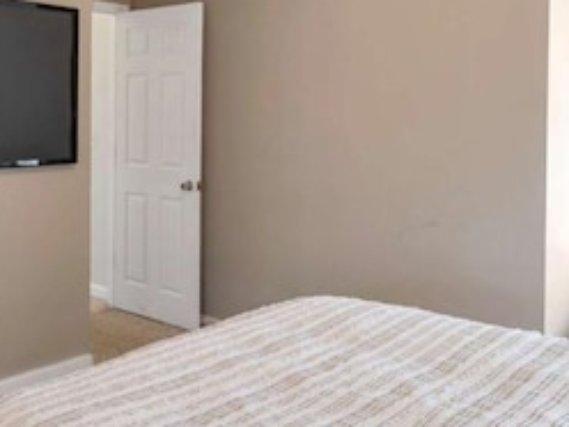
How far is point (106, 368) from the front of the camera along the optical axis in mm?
1802

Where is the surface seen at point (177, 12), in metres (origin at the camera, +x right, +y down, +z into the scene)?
(-0.67, -1.26, 4.21)

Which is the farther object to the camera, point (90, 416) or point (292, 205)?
point (292, 205)

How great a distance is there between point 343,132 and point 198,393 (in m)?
2.33

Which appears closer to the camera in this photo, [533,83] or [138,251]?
[533,83]

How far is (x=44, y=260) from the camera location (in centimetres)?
340

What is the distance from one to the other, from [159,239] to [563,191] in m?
2.37

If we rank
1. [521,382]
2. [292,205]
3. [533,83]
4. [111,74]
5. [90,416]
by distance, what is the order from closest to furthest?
1. [90,416]
2. [521,382]
3. [533,83]
4. [292,205]
5. [111,74]

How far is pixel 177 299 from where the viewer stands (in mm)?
4503

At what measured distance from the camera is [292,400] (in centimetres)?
173

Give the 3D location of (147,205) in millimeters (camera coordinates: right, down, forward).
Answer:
(-915, -60, 4590)

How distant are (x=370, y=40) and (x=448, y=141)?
0.66 metres

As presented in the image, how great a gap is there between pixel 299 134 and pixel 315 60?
0.42 metres

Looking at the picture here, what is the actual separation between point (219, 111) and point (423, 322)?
228cm

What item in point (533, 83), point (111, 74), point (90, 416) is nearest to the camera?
point (90, 416)

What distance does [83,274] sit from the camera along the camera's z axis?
3610 mm

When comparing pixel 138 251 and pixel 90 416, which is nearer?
pixel 90 416

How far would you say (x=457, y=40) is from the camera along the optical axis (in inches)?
133

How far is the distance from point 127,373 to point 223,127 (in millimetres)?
2690

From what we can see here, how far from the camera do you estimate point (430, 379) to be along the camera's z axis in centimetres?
194

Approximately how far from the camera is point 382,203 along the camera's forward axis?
3716 millimetres

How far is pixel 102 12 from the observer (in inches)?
179

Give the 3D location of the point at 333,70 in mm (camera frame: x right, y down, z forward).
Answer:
(254, -783, 3785)
